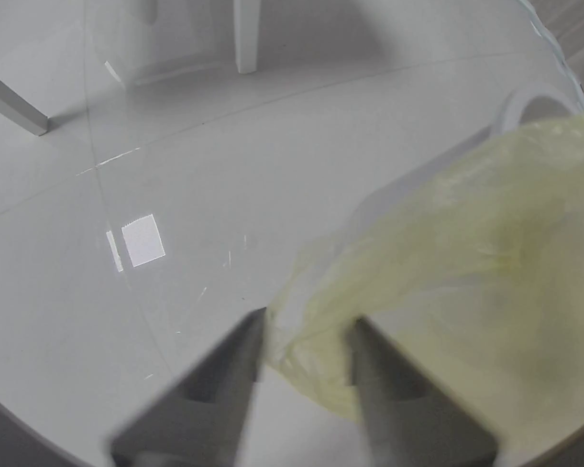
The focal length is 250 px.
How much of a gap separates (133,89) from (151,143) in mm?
96

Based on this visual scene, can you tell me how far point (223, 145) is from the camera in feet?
0.984

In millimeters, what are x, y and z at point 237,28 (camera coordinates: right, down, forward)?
(-65, -230, 219)

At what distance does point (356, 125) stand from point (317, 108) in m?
0.062

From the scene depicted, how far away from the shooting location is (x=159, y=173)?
286mm

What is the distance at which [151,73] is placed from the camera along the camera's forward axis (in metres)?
0.282

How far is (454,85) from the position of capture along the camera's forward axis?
37.2 cm

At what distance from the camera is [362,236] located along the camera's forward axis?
12.95 inches

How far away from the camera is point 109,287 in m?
0.273

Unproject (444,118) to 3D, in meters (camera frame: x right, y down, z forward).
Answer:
(0.274, -0.193, 0.363)

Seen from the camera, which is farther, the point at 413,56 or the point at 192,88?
the point at 413,56

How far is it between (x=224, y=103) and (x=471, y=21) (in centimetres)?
69.3

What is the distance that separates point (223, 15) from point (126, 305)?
18.00 inches

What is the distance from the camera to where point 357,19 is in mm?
341

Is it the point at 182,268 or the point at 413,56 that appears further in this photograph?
the point at 413,56

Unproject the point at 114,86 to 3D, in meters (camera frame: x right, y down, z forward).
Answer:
(-0.266, -0.201, 0.272)

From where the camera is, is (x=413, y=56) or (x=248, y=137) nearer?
(x=248, y=137)

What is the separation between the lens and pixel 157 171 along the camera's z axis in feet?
0.935

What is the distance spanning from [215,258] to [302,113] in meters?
0.225

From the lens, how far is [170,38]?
0.936ft

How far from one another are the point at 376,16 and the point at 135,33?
1.474ft
